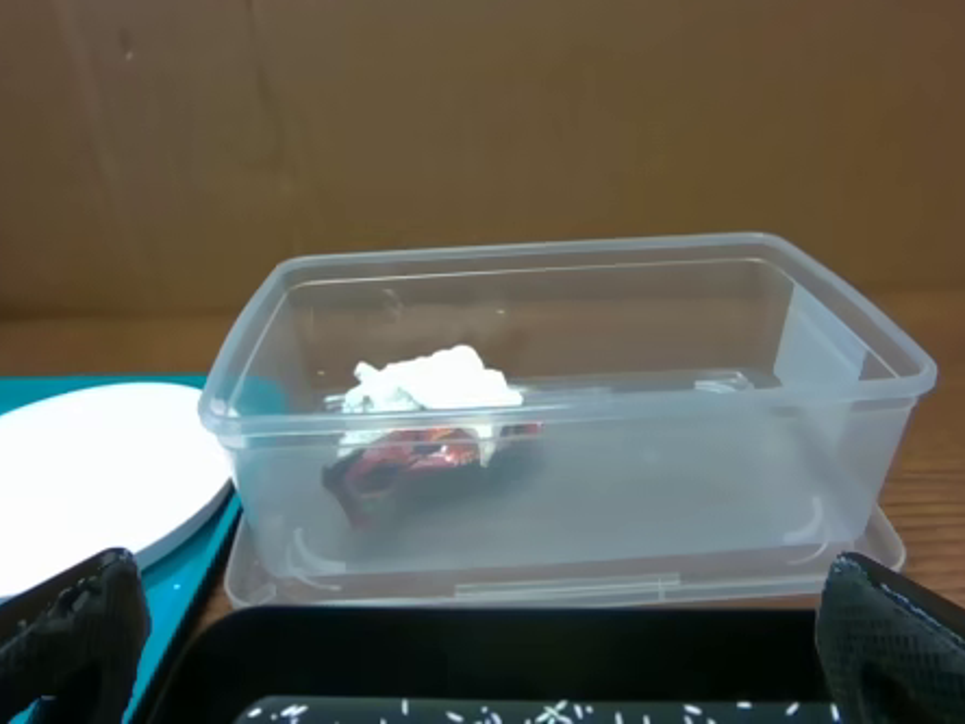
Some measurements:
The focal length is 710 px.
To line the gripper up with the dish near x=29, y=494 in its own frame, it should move 255 millimeters to the left and 178 millimeters down.
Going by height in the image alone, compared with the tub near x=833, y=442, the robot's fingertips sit lower.
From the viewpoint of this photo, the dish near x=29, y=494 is 395 millimeters away.
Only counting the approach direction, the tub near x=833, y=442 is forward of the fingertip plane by 181 millimeters.
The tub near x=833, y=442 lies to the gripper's right.
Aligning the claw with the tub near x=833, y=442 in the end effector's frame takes 150 millimeters to the right and 97 millimeters down.
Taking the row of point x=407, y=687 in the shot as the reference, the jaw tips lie above it.
